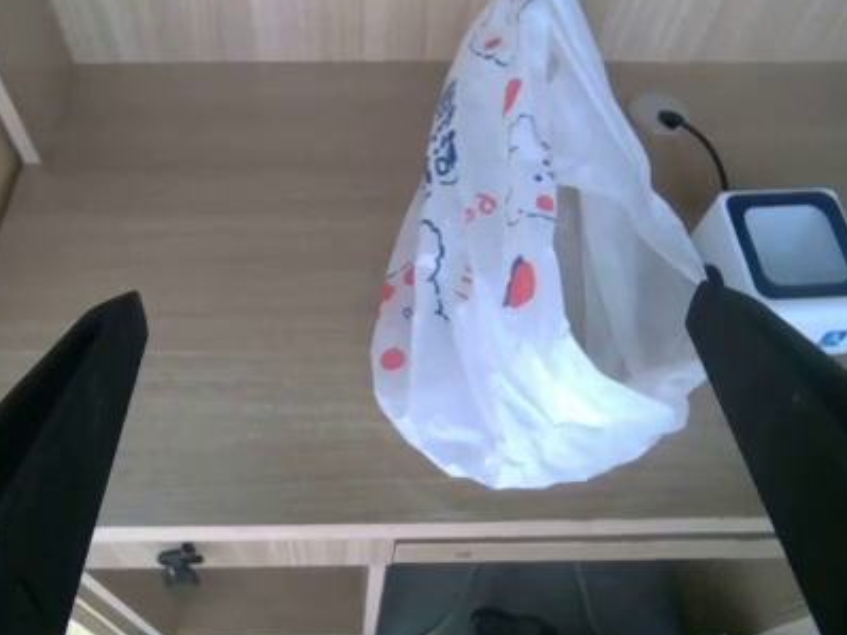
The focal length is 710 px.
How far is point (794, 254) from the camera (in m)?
0.50
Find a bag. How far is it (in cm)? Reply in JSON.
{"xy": [545, 250], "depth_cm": 38.7}
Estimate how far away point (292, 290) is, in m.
0.55
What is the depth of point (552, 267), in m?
0.38
